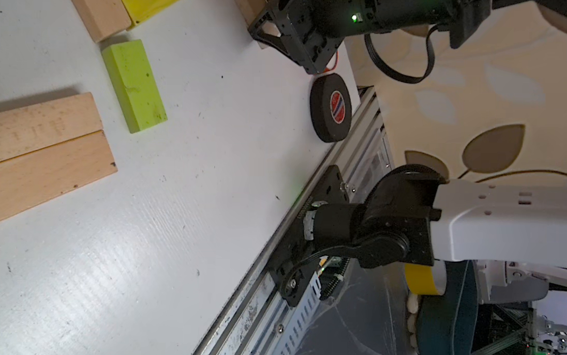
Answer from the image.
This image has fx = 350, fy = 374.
Which one is more in the foreground, point (250, 153) or point (74, 3)? point (74, 3)
Given 100 centimetres, is point (542, 89) nearer the camera than that? Yes
How far is point (418, 332) from me, looking through this camera in centimeters? 73.4
Is the gap between the camera and point (140, 164) smaller than 40 centimetres? Yes
